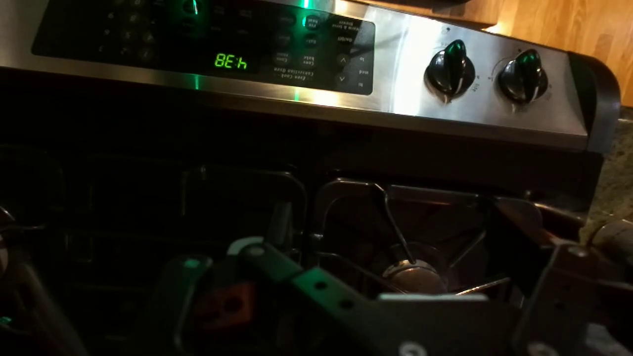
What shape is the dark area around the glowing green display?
It's a long rectangle.

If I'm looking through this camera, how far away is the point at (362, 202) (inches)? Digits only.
13.7

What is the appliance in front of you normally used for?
It's a stove, which is normally used for cooking food.

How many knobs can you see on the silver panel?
I can see two knobs on the silver panel.

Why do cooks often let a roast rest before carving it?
Resting helps the meat hold on to its juices when it's cut.

